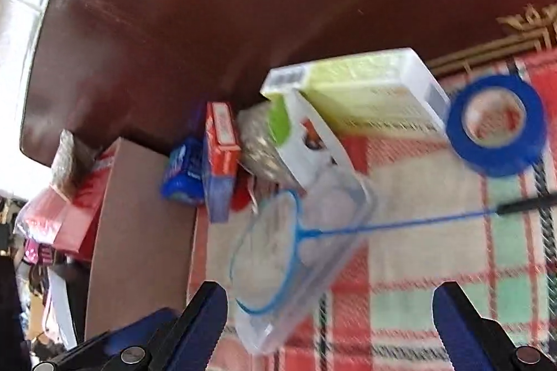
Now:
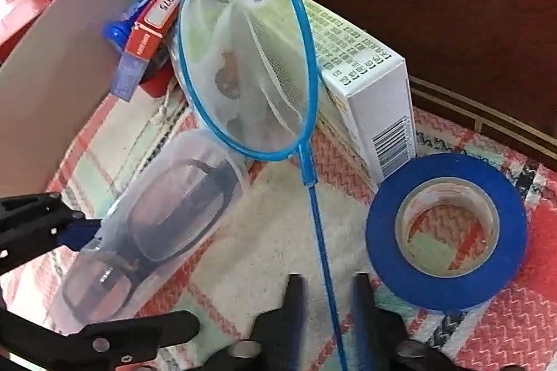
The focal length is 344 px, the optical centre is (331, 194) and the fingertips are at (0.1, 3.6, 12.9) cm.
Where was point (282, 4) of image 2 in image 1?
[319, 70]
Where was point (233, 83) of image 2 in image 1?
[317, 138]
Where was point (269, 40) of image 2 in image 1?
[329, 95]
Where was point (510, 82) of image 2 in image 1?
[466, 27]
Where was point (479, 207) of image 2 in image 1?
[502, 100]
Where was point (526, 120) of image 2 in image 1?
[489, 40]
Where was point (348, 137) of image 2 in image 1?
[413, 112]
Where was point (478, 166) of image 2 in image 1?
[485, 81]
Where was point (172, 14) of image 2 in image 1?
[234, 131]
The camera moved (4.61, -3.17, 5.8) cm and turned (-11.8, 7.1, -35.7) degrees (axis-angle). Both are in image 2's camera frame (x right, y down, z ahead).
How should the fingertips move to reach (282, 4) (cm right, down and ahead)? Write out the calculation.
Match in image 1: (319, 70)
Lens distortion: too large to triangulate
Estimated depth: about 11.5 cm
Right of the camera: about -1.8 cm
Down from the camera: about -7.2 cm
Offset = (right, down, depth) - fingertips = (-1.8, -7.2, 11.5) - (0.1, 3.6, 12.9) = (-1.9, -10.8, -1.4) cm
Is that point where the fingertips would close? no
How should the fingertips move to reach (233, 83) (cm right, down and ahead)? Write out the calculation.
Match in image 1: (317, 138)
Lens distortion: too large to triangulate
Estimated depth: about 14.0 cm
Right of the camera: about -4.3 cm
Down from the camera: about -4.9 cm
Offset = (right, down, depth) - fingertips = (-4.3, -4.9, 14.0) - (0.1, 3.6, 12.9) = (-4.4, -8.5, 1.1) cm
Is that point where the fingertips would close? no
